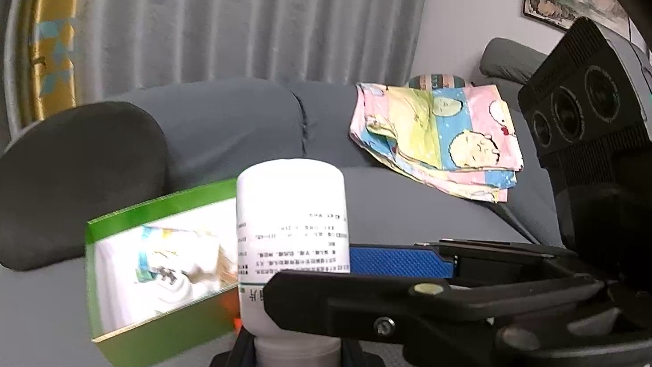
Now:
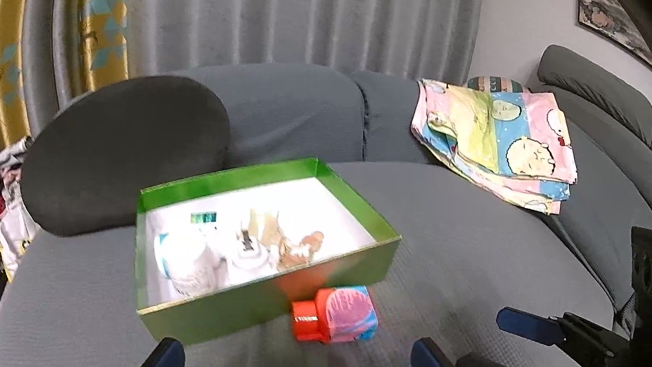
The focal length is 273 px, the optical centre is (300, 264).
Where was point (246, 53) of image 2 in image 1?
[187, 70]
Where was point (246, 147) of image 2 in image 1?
[186, 167]
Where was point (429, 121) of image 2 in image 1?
[368, 124]
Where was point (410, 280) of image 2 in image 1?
hidden
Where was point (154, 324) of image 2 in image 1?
[110, 350]
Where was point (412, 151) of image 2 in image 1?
[353, 156]
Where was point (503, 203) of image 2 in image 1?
[448, 197]
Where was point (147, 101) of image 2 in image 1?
[90, 130]
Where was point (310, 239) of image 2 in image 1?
hidden
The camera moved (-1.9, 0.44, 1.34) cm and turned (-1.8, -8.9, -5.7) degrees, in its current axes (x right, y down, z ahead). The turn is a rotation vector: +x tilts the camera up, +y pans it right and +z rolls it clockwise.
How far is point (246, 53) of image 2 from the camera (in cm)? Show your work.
In image 1: (187, 70)
Lens distortion: too large to triangulate
Depth by eye: about 69.4 cm
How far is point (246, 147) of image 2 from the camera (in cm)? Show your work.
In image 1: (186, 167)
Lens distortion: too large to triangulate
Depth by eye: about 48.5 cm
